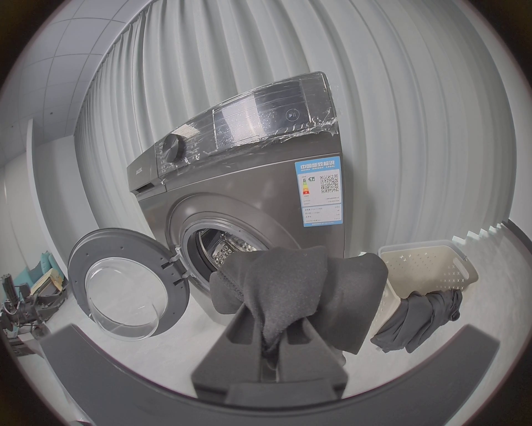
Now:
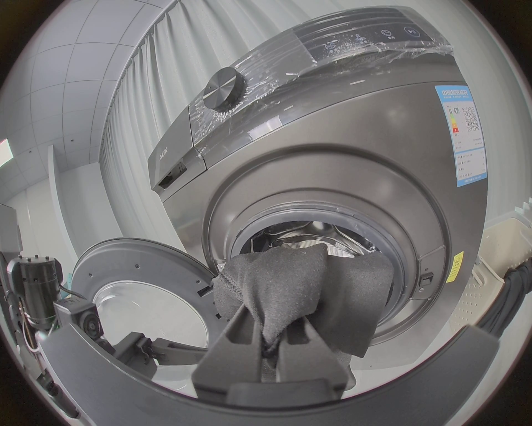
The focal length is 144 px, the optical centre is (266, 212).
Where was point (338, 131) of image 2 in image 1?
[229, 188]
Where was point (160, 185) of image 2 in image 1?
[137, 190]
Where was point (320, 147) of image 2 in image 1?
[221, 195]
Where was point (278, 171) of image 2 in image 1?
[203, 201]
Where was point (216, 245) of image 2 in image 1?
[175, 235]
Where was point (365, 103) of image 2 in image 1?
[243, 175]
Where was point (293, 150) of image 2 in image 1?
[209, 193]
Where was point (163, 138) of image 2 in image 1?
[138, 159]
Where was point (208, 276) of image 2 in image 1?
[168, 255]
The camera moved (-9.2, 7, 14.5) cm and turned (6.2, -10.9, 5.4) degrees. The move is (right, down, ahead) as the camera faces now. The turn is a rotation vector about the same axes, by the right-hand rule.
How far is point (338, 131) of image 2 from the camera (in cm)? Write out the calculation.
Match in image 1: (229, 188)
Lens distortion: too large to triangulate
Depth ≈ 12.3 cm
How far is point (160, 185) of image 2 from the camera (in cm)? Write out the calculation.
Match in image 1: (137, 190)
Lens distortion: too large to triangulate
Depth ≈ 28.4 cm
